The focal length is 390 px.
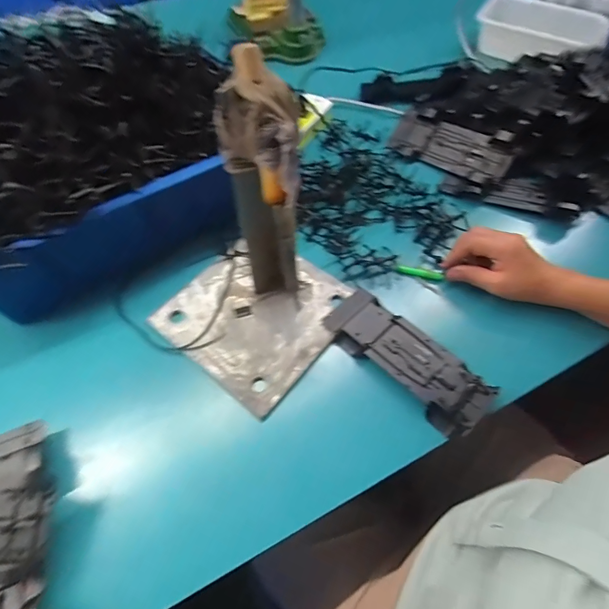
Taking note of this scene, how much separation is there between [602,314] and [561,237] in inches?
6.19

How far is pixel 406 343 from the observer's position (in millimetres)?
441

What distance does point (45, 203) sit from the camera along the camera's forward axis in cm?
38.6

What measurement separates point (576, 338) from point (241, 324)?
400 millimetres

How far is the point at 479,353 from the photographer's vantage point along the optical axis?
469 mm

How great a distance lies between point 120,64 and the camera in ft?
1.52

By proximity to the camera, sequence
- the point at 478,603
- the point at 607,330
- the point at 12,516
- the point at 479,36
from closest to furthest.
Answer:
the point at 478,603 < the point at 12,516 < the point at 607,330 < the point at 479,36

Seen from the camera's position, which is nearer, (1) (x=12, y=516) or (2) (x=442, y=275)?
(1) (x=12, y=516)

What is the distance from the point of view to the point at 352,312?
1.541ft

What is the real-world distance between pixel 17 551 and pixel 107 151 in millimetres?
385

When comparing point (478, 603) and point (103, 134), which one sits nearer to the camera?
point (478, 603)

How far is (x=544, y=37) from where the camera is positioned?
31.18 inches

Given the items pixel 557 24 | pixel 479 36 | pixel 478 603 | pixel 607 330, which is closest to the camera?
pixel 478 603

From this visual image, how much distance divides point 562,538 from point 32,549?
400mm

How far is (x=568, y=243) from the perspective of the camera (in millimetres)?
556

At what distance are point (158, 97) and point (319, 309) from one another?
343mm

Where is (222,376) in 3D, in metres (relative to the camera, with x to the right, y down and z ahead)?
(-0.092, 0.081, 0.433)

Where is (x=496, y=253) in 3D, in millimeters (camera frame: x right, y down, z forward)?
(228, -61, 462)

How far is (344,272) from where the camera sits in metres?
0.51

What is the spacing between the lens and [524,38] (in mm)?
813

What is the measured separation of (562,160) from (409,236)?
0.29 metres

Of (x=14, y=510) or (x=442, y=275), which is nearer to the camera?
(x=14, y=510)

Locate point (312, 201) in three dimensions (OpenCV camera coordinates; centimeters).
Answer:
(1.1, -14.9, 56.5)
